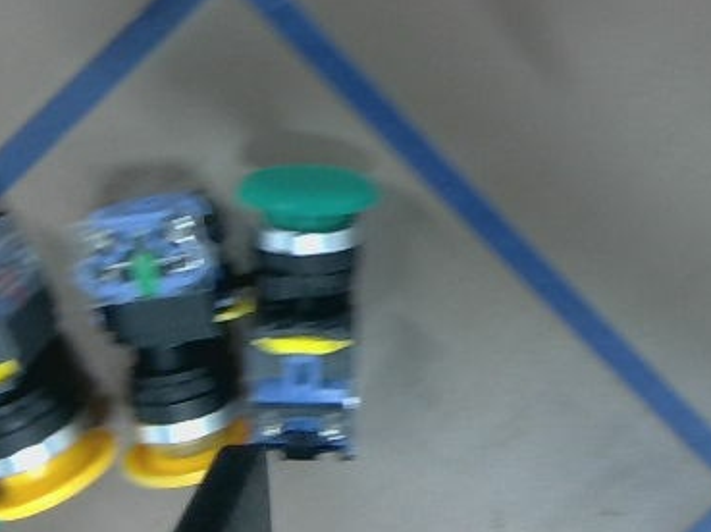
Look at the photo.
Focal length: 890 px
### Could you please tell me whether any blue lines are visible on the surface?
Yes, there are blue lines on the surface.

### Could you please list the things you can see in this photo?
There are three push-button switches, blue tape lines on a grey surface, and a dark gripper tip at the bottom edge.

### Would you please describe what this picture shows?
It shows one green-topped and two yellow-topped push-button switches lying side by side on a grey surface marked with blue lines, with a dark gripper tip at the bottom edge.

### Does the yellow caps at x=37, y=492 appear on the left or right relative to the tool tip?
left

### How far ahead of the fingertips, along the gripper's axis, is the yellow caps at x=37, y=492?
0.075 meters

